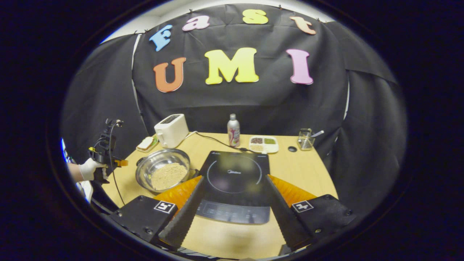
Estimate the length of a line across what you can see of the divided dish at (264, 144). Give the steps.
Physical size ≈ 16.4 cm
Opposite edges: (248, 144), (278, 144)
Apparent size = 278 − 248 = 30 px
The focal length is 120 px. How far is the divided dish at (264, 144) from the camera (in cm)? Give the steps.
Depth = focal length × physical size ÷ apparent size = 120 × 16.4 ÷ 30 = 65.6 cm
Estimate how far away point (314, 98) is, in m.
0.599
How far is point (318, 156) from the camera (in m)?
0.471
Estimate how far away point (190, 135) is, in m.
0.781
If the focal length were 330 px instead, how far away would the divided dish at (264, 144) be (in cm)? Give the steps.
Depth = focal length × physical size ÷ apparent size = 330 × 16.4 ÷ 30 = 180.4 cm
